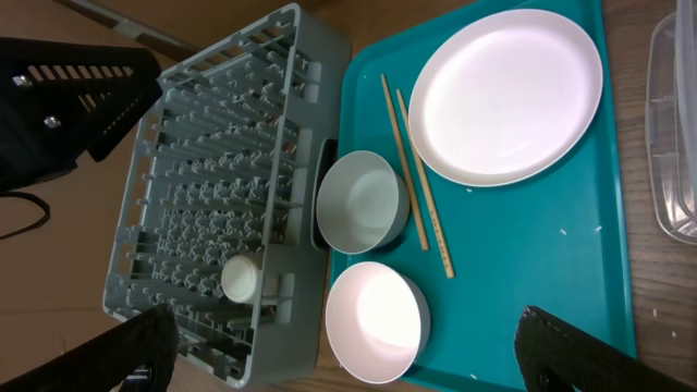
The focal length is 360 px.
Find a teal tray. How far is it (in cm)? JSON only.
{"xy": [524, 265], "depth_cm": 32.7}
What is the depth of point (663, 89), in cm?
28.6
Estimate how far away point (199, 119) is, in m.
0.70
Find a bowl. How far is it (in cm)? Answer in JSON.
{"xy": [362, 196], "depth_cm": 46.0}
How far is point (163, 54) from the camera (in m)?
0.93
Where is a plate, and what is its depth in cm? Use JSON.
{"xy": [506, 93], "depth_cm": 36.4}
